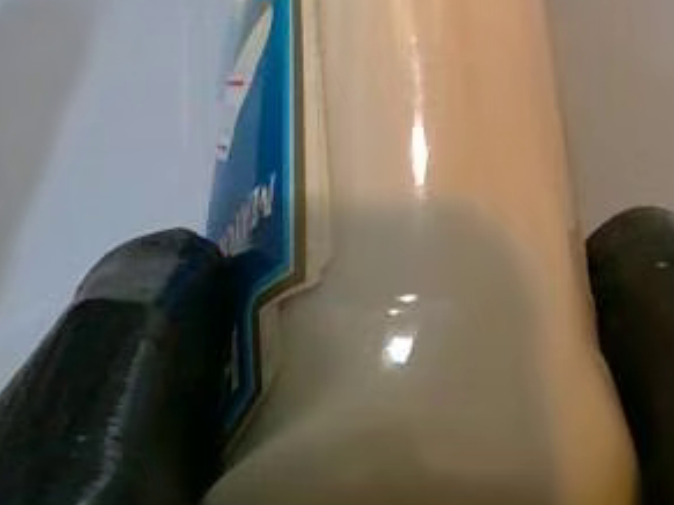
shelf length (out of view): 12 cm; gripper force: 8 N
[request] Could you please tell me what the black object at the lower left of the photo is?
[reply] It is one of the gripper's fingers.
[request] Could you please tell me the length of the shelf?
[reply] The shelf is 12 cm long.
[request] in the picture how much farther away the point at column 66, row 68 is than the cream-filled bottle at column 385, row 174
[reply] Close to 14.9 cm.
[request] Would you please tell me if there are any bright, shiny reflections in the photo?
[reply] Yes, there are.
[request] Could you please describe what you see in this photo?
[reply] A smooth, shiny container with pale, peach-toned contents or coloring is seen very close up, with a blue label on one side. Dark gripper fingers are on either side of it, and the background is a plain, pale grey surface.
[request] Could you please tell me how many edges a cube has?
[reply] A cube has twelve edges.
